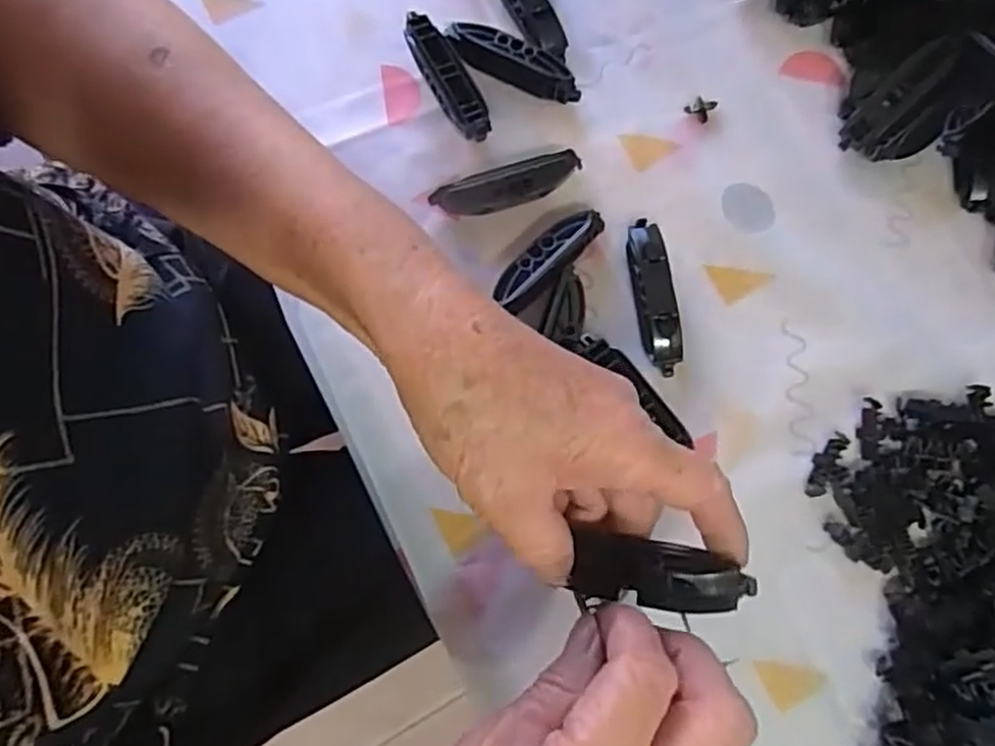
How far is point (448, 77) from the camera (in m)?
0.38
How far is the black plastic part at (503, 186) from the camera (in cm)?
37.9
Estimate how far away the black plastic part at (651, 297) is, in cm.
37.0
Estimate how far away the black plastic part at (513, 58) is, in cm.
40.0
